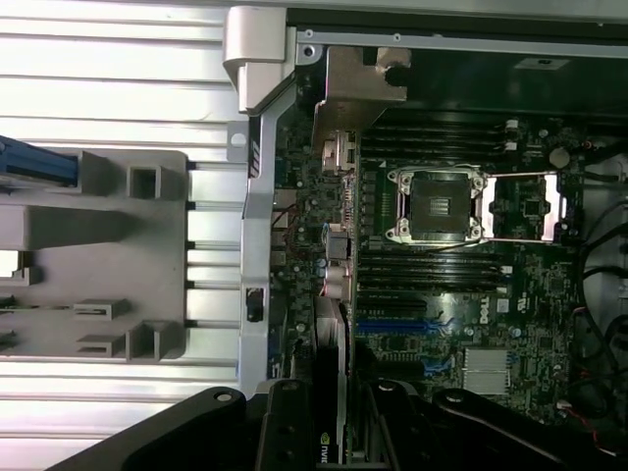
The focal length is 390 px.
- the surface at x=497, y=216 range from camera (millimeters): 369
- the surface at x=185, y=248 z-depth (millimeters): 382
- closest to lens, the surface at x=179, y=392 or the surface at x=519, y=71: surface at x=519, y=71
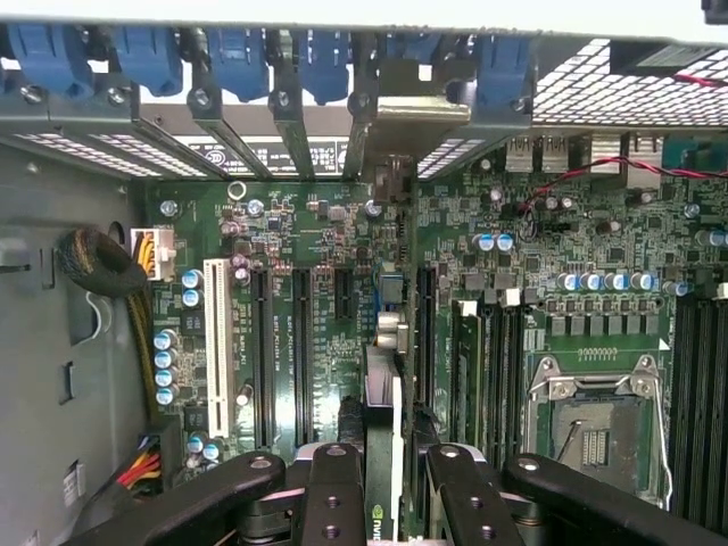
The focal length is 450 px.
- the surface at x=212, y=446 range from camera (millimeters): 220
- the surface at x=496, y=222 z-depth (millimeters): 229
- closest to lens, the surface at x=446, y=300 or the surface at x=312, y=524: surface at x=312, y=524
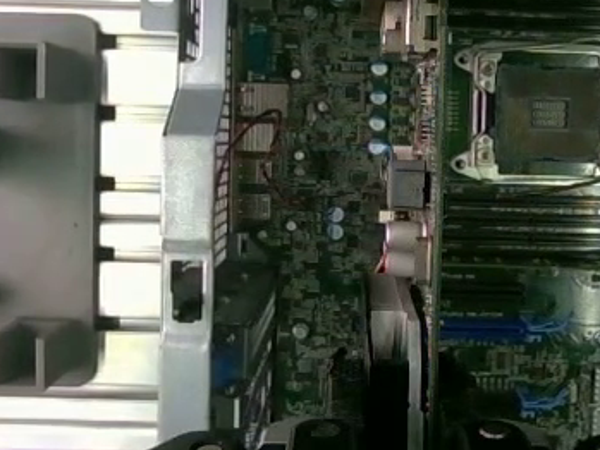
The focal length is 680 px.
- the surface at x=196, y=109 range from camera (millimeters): 220
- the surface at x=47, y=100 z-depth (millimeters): 345
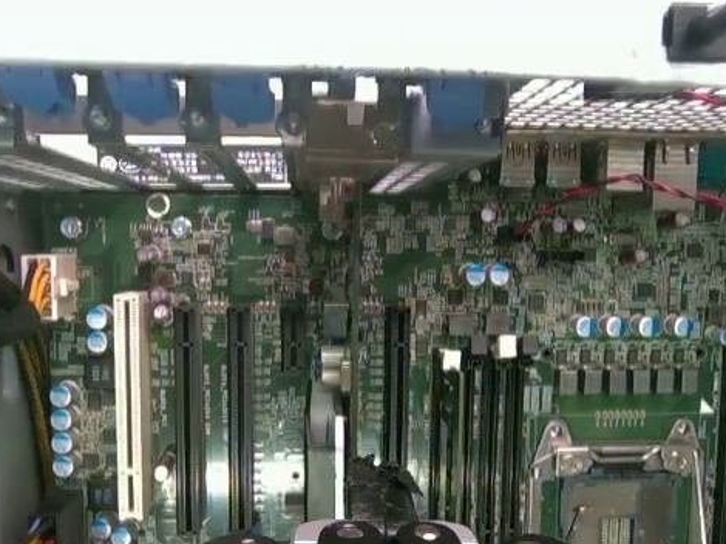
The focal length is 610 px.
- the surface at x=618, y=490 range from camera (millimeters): 252
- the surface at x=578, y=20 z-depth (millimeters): 92
